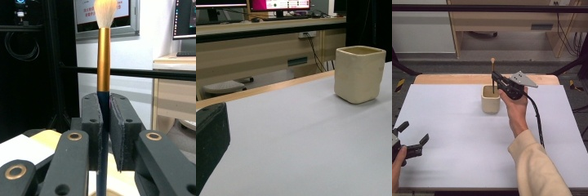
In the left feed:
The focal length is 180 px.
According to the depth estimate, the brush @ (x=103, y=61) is 0.3 ft from the camera.
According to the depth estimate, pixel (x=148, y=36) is 4.0 ft from the camera.
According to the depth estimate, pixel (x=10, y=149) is 1.5 ft from the camera.
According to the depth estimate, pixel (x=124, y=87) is 4.8 ft from the camera.
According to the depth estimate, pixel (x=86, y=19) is 4.9 ft from the camera.
